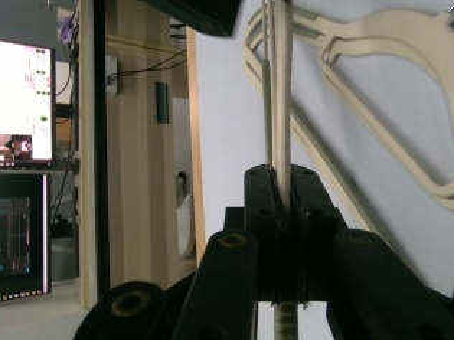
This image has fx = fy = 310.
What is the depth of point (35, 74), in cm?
156.7
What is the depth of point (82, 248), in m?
1.272
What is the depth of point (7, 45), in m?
1.503
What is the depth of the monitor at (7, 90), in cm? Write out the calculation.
Actual size ≈ 60.9 cm
Opposite edges: (7, 42), (7, 167)
Apparent size = 167 - 42 = 125 px
Distance = focal length × actual size / apparent size = 310 × 60.9 / 125 = 151.0 cm
